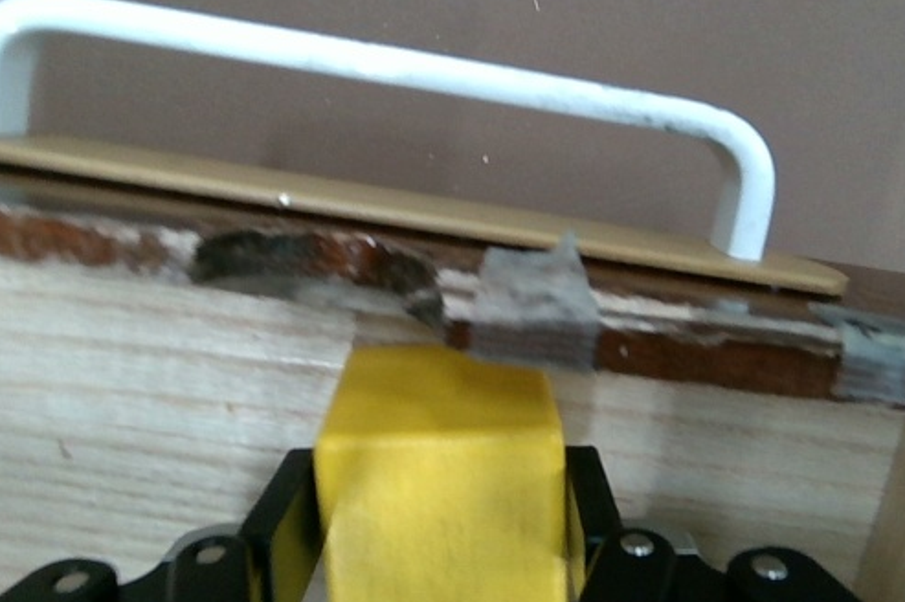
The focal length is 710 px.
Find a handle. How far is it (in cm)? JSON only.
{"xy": [357, 63], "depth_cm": 13.8}
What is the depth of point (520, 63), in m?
0.284
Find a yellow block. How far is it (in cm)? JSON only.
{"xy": [437, 485], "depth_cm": 13.8}
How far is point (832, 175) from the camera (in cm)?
29.9
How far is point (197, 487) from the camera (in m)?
0.188
